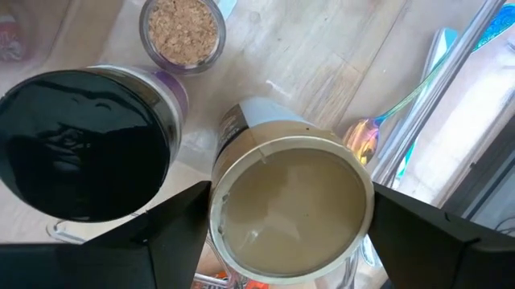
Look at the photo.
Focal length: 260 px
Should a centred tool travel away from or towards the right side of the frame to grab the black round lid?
Away from.
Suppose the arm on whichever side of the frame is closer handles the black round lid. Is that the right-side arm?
No.
